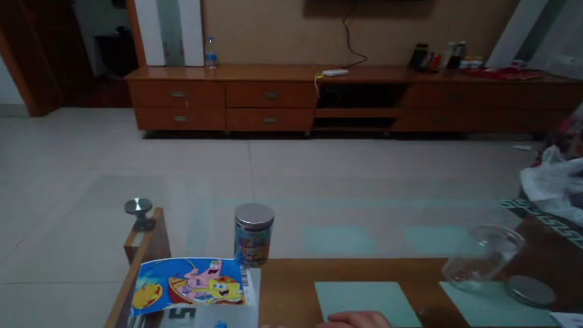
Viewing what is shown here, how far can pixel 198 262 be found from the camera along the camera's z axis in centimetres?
44.0

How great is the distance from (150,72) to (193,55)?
290mm

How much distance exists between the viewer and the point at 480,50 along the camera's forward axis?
2.062 metres

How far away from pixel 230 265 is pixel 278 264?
1.679 ft

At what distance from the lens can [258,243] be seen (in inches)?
16.73

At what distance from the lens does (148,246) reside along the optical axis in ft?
1.864

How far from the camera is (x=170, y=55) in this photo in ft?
5.531

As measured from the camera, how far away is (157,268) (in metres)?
0.417

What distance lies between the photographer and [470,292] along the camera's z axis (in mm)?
467

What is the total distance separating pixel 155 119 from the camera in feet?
5.293

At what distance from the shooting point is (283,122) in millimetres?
1741

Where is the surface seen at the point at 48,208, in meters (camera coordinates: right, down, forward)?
(-1.208, 0.292, 1.380)

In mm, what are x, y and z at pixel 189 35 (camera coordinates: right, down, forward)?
(-558, -921, 1650)

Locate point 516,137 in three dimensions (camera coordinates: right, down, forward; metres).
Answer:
(1.376, -0.216, 2.193)
